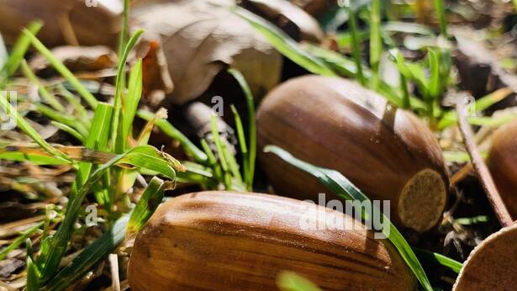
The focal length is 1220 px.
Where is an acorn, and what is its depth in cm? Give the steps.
Location: (257, 252)
Edge pixels: (135, 246), (413, 277)
Size in pixels = sqrt((413 - 135)^2 + (277 - 246)^2) = 280 px
Real size: about 2.8 cm
Distance = focal length * real size / size in pixels = 1220 * 2.8 / 280 = 12.2 cm
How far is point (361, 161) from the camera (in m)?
0.138
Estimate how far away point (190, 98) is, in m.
0.157
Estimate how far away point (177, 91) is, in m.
0.158
